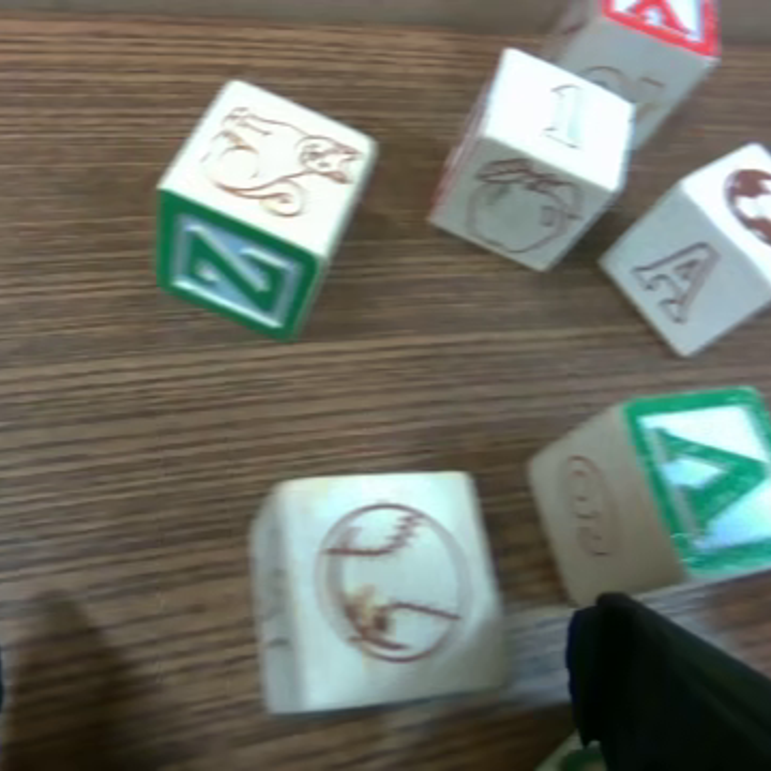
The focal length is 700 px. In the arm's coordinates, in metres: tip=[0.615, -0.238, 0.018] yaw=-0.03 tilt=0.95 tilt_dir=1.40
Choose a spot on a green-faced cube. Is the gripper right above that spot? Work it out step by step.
Green-faced cube: at (262, 185)
Where the gripper would land: (286, 633)
Error right in the picture ~ -0.007 m
Error up in the picture ~ 0.072 m
Picture right, in the arm's axes = (cos(yaw), sin(yaw)) = (cos(-0.03), sin(-0.03)) = (1.000, -0.030)
Picture up, in the arm's axes = (-sin(yaw), cos(yaw)) = (0.030, 1.000)
Move = error right * picture right + error up * picture up = -0.007 * (1.000, -0.030) + 0.072 * (0.030, 1.000) = (-0.005, 0.072) m
Target = tip + move = (0.615, -0.238) + (-0.005, 0.072) = (0.610, -0.166) m
Distance to move = sqrt((-0.005)**2 + 0.072**2) = 0.072 m
Lined up (within 0.02 m)? 0.072 >= 0.02, so no
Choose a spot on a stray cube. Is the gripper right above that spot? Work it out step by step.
Stray cube: at (371, 566)
Where the gripper would land: (286, 633)
Error right in the picture ~ 0.011 m
Error up in the picture ~ 0.008 m
Picture right, in the arm's axes = (cos(yaw), sin(yaw)) = (cos(-0.03), sin(-0.03)) = (1.000, -0.030)
Picture up, in the arm's axes = (-sin(yaw), cos(yaw)) = (0.030, 1.000)
Move = error right * picture right + error up * picture up = 0.011 * (1.000, -0.030) + 0.008 * (0.030, 1.000) = (0.011, 0.008) m
Target = tip + move = (0.615, -0.238) + (0.011, 0.008) = (0.626, -0.230) m
Distance to move = sqrt(0.011**2 + 0.008**2) = 0.014 m
Lined up (within 0.02 m)? 0.014 < 0.02, so yes
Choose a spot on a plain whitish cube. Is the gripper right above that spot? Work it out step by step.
Plain whitish cube: at (737, 236)
Where the gripper would land: (286, 633)
Error right in the picture ~ 0.090 m
Error up in the picture ~ 0.078 m
Picture right, in the arm's axes = (cos(yaw), sin(yaw)) = (cos(-0.03), sin(-0.03)) = (1.000, -0.030)
Picture up, in the arm's axes = (-sin(yaw), cos(yaw)) = (0.030, 1.000)
Move = error right * picture right + error up * picture up = 0.090 * (1.000, -0.030) + 0.078 * (0.030, 1.000) = (0.092, 0.075) m
Target = tip + move = (0.615, -0.238) + (0.092, 0.075) = (0.707, -0.163) m
Distance to move = sqrt(0.092**2 + 0.075**2) = 0.119 m
Lined up (within 0.02 m)? 0.119 >= 0.02, so no
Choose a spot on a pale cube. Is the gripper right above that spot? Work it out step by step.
Pale cube: at (639, 43)
Where the gripper would land: (286, 633)
Error right in the picture ~ 0.081 m
Error up in the picture ~ 0.134 m
Picture right, in the arm's axes = (cos(yaw), sin(yaw)) = (cos(-0.03), sin(-0.03)) = (1.000, -0.030)
Picture up, in the arm's axes = (-sin(yaw), cos(yaw)) = (0.030, 1.000)
Move = error right * picture right + error up * picture up = 0.081 * (1.000, -0.030) + 0.134 * (0.030, 1.000) = (0.085, 0.132) m
Target = tip + move = (0.615, -0.238) + (0.085, 0.132) = (0.700, -0.106) m
Distance to move = sqrt(0.085**2 + 0.132**2) = 0.157 m
Lined up (within 0.02 m)? 0.157 >= 0.02, so no
